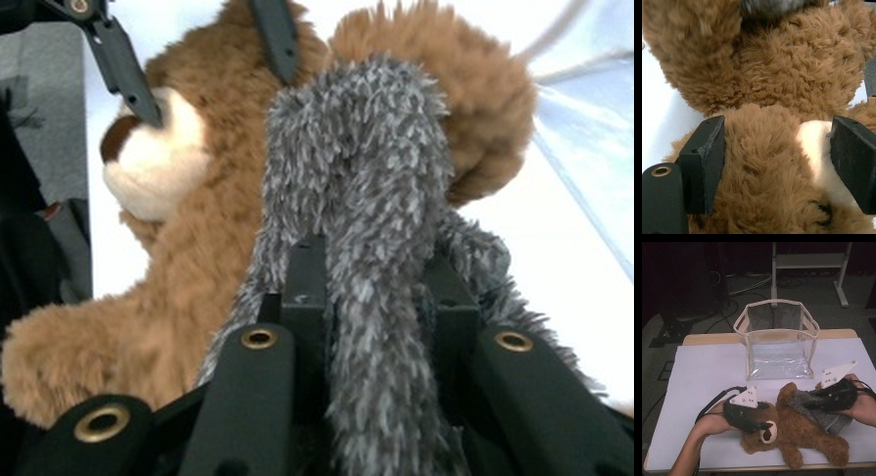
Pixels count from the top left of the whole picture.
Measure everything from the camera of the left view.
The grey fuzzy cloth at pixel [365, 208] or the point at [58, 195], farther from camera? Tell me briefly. The point at [58, 195].
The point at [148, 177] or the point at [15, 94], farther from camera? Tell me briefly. The point at [15, 94].
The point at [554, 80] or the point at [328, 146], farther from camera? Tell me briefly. The point at [554, 80].
